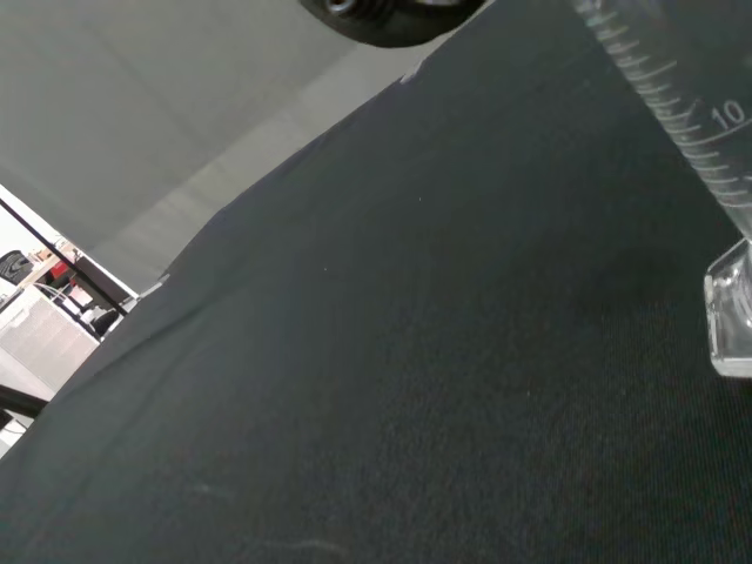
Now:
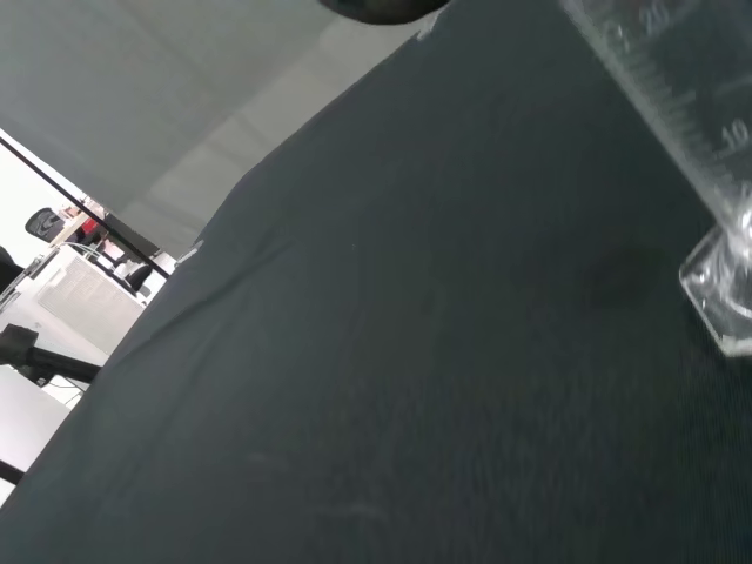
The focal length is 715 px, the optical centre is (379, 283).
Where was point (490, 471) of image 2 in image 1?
[472, 495]
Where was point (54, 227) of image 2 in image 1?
[23, 270]
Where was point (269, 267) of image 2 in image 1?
[235, 294]
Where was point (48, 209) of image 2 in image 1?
[18, 252]
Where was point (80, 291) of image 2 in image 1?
[42, 333]
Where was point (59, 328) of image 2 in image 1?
[15, 368]
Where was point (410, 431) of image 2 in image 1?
[378, 453]
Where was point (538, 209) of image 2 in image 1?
[530, 219]
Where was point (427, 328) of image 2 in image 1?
[402, 343]
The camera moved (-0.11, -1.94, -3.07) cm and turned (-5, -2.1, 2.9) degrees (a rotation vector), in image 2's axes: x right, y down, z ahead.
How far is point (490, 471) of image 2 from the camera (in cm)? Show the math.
In image 1: (472, 495)
Lens distortion: small
Corrected for the turn = (472, 495) rotated by (5, 2.1, -2.9) degrees = (505, 424)
Parallax in y = 424 - 471 = -47 px
Pixels from centre = 424 - 283 = 141 px
Depth = (focal length * move down - pixels from centre * move ahead) / parallax = (715 * (-1.94) - 141 * (-3.07)) / (-47) = (-1387.1 - (-432.87)) / (-47) = -954.23 / (-47) = 20.3 cm
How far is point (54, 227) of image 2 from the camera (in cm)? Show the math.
In image 1: (23, 270)
Lens distortion: small
Corrected for the turn = (23, 270) rotated by (5, 2.1, -2.9) degrees = (52, 225)
Parallax in x = 52 - 54 = -2 px, too small to triangulate
Depth by eye ≈ 468.7 cm
